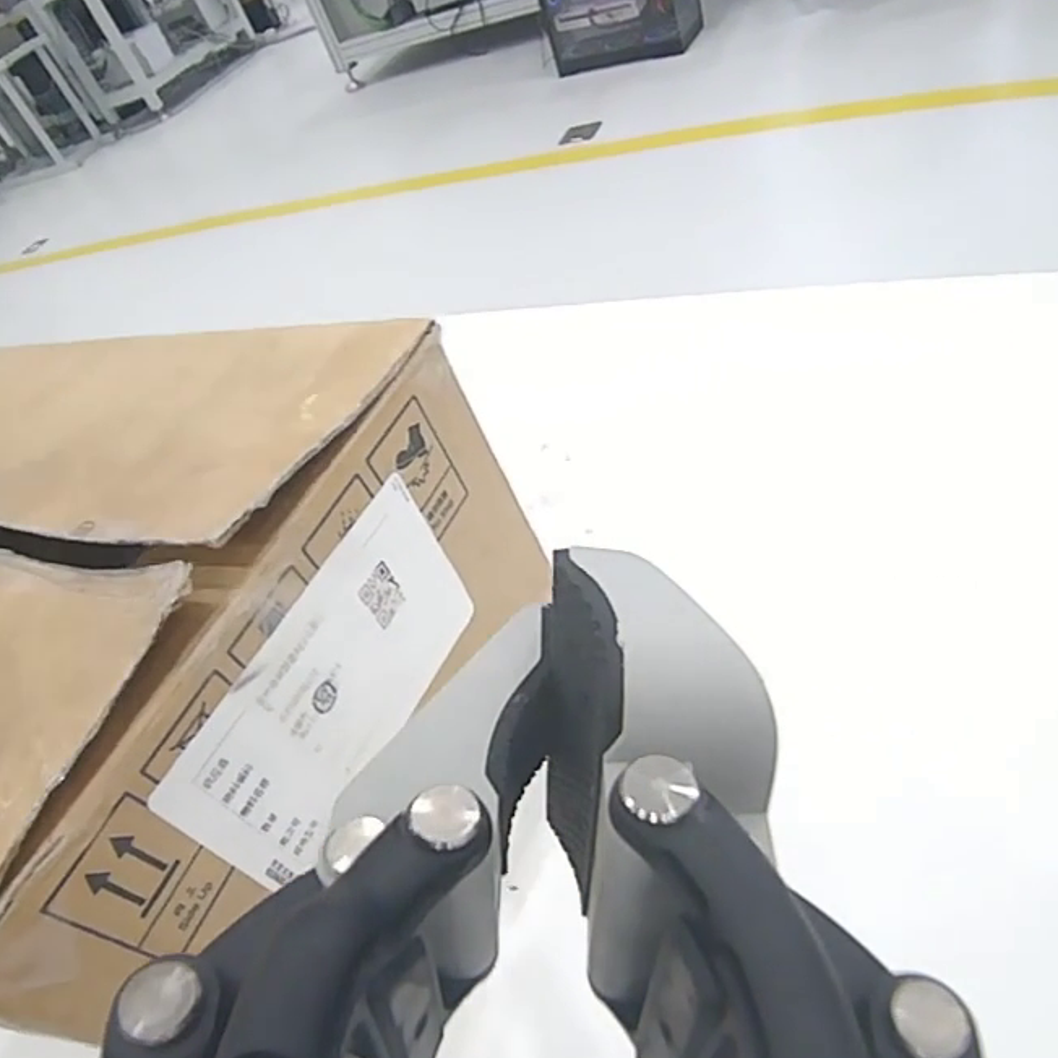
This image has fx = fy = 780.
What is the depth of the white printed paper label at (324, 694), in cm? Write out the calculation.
Real span ~ 12.5 cm
Opposite edges: (212, 852), (435, 541)
Apparent span = sqrt((435 - 212)**2 + (852 - 541)**2) = 383 px
Depth = focal length * real span / apparent span = 780 * 12.5 / 383 = 25.5 cm
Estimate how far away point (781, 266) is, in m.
1.53
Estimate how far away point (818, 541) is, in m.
0.36
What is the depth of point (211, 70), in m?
4.21
